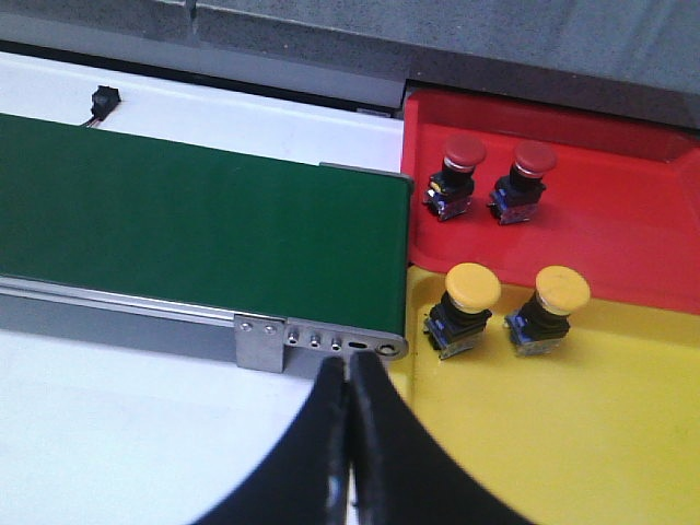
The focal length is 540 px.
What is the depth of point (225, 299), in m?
0.347
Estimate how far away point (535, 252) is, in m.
0.489
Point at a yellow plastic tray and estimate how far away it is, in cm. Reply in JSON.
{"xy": [582, 432], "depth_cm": 38.4}
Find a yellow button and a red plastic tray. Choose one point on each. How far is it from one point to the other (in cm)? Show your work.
Yellow button: pixel (473, 284), depth ≈ 36.4 cm
Red plastic tray: pixel (616, 219), depth ≈ 53.0 cm
Gap in the image plane ≈ 18.6 cm
Depth gap = 53.0 − 36.4 = 16.6 cm
Total distance = √(gap in the image plane² + depth gap²) = √(18.6² + 16.6²) = 24.9 cm
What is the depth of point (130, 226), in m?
0.375
